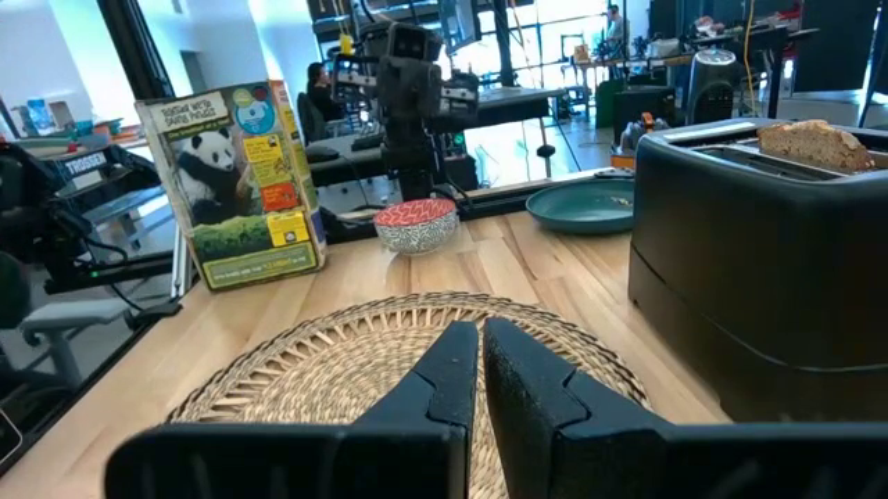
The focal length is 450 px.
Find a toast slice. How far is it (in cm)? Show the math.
Location: (815, 142)
Endpoints: (761, 129), (870, 156)
Span in pixels = sqrt((870 - 761)**2 + (156 - 129)**2) = 112 px
Physical span ~ 7.3 cm
Distance from the camera = focal length * physical span / span in pixels = 450 * 7.3 / 112 = 29.3 cm
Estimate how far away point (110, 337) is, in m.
0.570
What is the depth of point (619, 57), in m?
4.571
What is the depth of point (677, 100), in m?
4.135
